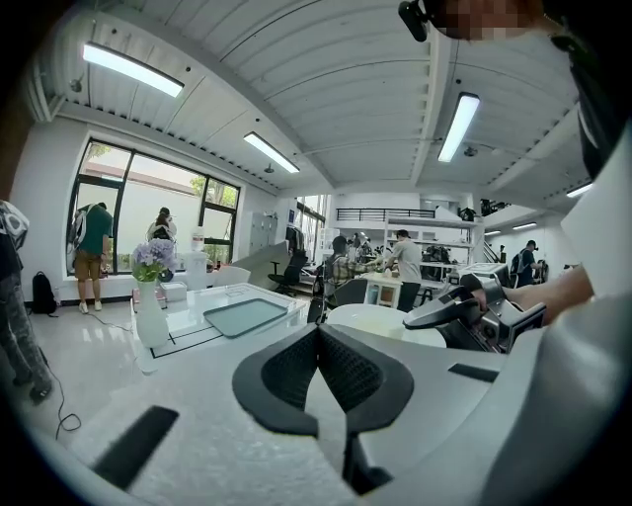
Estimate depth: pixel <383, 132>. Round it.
Around 1.8 metres.
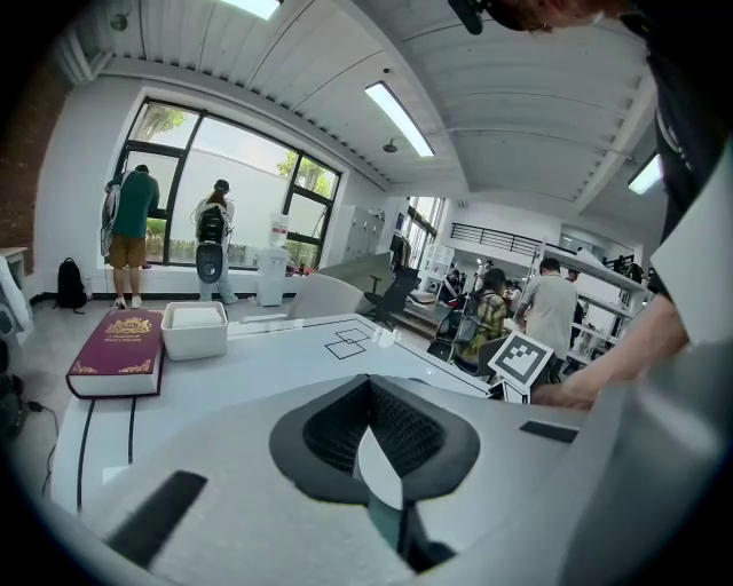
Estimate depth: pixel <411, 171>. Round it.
Around 3.0 metres.
